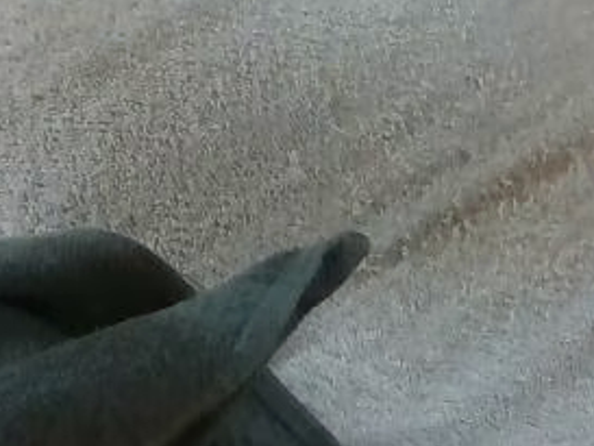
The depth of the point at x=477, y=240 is 42.4 cm.
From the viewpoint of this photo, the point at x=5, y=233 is 39.7 cm away.
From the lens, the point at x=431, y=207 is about 42.9 cm away.
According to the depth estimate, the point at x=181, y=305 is 37.1 cm from the camera.
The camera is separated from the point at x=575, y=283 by 42.0 cm.
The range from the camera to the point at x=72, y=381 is 34.5 cm.
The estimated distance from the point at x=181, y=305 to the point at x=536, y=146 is 14.8 cm.
